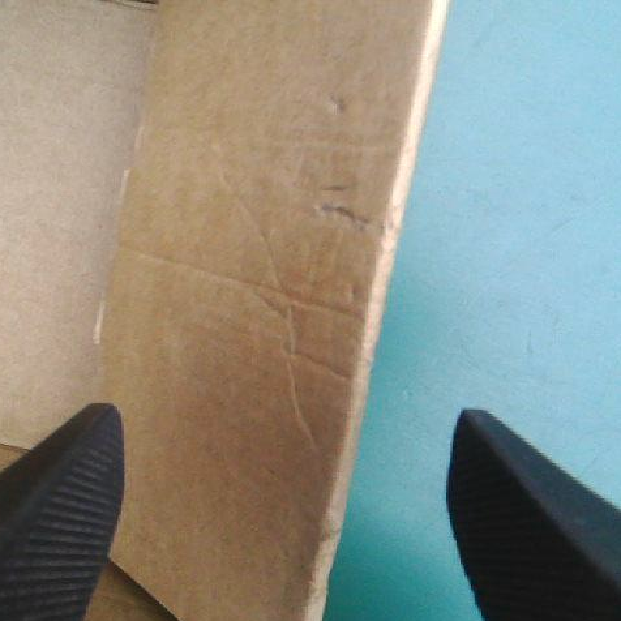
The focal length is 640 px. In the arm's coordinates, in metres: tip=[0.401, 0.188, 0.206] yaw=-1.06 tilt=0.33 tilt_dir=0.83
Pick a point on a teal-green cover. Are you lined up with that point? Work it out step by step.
Teal-green cover: at (568, 197)
Where the gripper would land: (315, 356)
Error right in the image ≈ 0.086 m
Error up in the image ≈ 0.059 m
Image right, in the arm's axes = (cos(yaw), sin(yaw)) = (cos(-1.06), sin(-1.06)) = (0.489, -0.872)
Image up, in the arm's axes = (-sin(yaw), cos(yaw)) = (0.872, 0.489)
Move = error right × image right + error up × image up = 0.086 × (0.489, -0.872) + 0.059 × (0.872, 0.489) = (0.094, -0.046) m
Goal = tip + move = (0.401, 0.188) + (0.094, -0.046) = (0.495, 0.142) m
Distance to move = √(0.094² + (-0.046)²) = 0.105 m
Lined up (within 0.02 m)? 0.105 ≥ 0.02, so no
